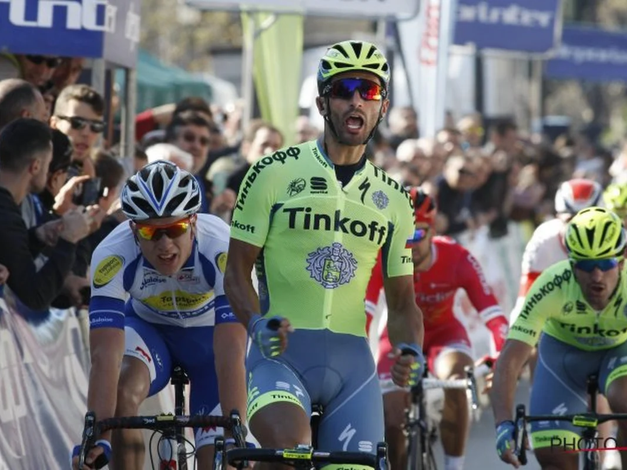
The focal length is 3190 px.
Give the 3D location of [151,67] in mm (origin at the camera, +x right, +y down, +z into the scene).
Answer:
(-2593, -2692, 51259)

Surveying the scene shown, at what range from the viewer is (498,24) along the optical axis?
135 feet

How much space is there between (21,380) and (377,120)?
4.14 meters

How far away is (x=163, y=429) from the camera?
1272cm

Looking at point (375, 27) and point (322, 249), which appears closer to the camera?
point (322, 249)

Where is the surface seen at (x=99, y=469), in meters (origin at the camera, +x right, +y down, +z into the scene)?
(-0.84, 0.92, 12.52)

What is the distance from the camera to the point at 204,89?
50.2 metres

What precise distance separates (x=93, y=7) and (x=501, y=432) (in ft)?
18.4

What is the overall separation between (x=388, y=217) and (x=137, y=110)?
3482 cm

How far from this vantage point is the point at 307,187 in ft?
41.2

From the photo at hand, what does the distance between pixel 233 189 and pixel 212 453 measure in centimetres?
931

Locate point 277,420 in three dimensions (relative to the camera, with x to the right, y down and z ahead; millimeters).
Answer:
(-135, 686, 11813)

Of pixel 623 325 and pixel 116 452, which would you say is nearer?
pixel 116 452

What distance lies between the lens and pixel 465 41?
134 ft

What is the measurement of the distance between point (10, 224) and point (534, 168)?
24.3 m

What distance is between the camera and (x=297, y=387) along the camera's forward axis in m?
12.2

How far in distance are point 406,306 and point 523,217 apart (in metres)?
25.7

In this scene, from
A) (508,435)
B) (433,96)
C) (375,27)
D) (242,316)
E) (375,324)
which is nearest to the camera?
(242,316)

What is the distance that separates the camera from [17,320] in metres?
16.4

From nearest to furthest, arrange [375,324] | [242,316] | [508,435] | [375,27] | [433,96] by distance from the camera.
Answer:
[242,316] → [508,435] → [375,324] → [433,96] → [375,27]

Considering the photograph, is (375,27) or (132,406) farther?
(375,27)

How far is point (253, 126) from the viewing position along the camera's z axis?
27814mm

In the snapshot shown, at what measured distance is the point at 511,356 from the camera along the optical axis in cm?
1642
